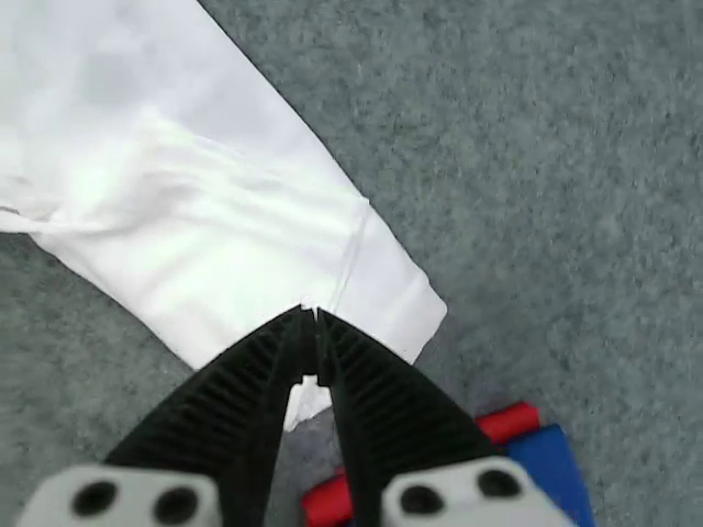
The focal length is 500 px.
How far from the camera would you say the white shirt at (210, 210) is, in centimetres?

23.1 centimetres or so.

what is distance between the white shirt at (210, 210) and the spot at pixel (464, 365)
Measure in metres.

Approximately 0.164 metres.

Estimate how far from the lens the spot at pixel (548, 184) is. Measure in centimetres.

Depth: 27.1 centimetres.

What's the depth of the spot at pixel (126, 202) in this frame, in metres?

About 0.221 metres from the camera.

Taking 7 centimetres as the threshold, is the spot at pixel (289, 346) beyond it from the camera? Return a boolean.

True

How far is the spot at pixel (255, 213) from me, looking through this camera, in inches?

I'd estimate 9.3 inches.

